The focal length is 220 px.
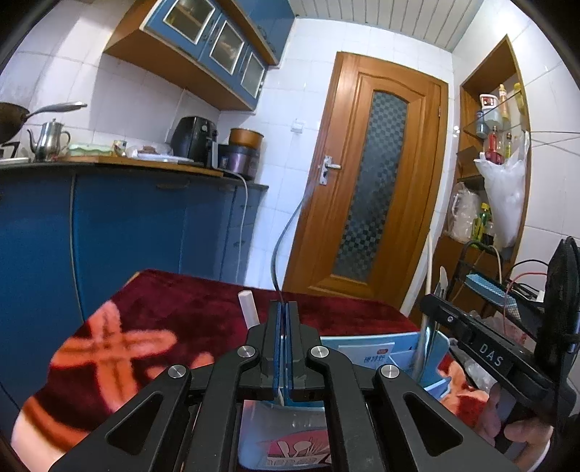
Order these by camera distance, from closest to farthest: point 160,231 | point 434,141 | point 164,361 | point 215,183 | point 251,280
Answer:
point 164,361 → point 160,231 → point 215,183 → point 434,141 → point 251,280

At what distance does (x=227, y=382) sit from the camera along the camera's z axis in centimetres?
6.0

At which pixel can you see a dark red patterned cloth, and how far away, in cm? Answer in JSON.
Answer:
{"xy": [174, 312], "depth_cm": 27.8}

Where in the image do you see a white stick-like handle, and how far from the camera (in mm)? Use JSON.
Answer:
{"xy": [248, 309], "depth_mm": 125}

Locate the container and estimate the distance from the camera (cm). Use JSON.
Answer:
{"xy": [410, 349], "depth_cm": 17.6}

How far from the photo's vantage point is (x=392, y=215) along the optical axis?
1285 mm

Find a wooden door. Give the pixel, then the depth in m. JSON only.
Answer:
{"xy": [373, 189], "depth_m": 1.271}

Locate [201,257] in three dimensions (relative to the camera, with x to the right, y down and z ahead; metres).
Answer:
(-0.388, 0.042, 0.991)

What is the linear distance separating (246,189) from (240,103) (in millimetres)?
635

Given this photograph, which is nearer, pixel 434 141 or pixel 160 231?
pixel 160 231

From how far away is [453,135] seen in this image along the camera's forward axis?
1.055 metres

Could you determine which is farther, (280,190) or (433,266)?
(280,190)

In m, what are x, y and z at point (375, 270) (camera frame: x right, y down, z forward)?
(0.589, 0.139, 1.371)

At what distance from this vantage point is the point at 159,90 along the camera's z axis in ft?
2.792

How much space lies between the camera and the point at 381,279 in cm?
137.3

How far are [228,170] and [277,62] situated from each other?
950 mm

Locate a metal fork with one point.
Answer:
(273, 265)

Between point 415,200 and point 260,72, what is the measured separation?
1.371 metres

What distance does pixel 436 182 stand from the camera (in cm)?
117.4

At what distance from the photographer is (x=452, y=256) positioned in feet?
3.116

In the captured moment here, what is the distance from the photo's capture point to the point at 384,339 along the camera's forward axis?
6.41 inches

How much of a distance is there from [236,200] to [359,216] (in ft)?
2.436
